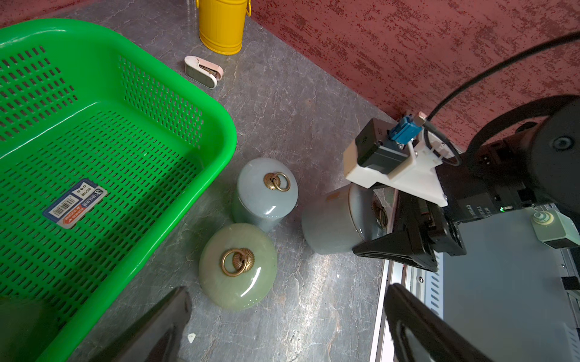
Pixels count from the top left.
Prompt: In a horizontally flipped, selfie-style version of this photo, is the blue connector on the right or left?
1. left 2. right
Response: 1

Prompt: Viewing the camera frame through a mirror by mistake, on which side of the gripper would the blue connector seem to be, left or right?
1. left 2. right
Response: 1

